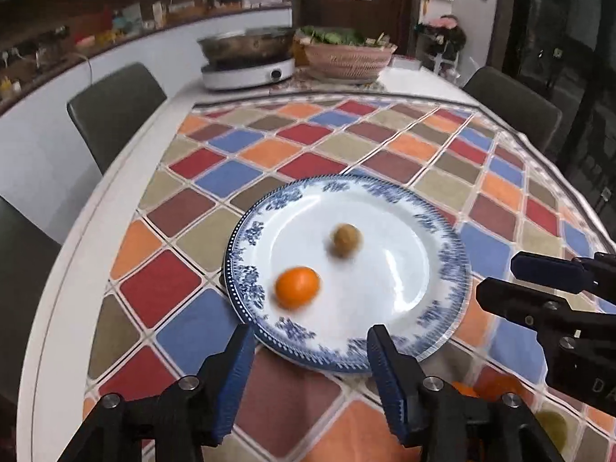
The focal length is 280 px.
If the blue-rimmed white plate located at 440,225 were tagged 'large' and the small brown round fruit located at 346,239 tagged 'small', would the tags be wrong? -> no
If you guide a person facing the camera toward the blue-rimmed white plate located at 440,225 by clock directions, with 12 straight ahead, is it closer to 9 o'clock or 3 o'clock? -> 9 o'clock
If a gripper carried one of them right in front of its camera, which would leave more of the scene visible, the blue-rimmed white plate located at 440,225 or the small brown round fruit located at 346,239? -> the small brown round fruit
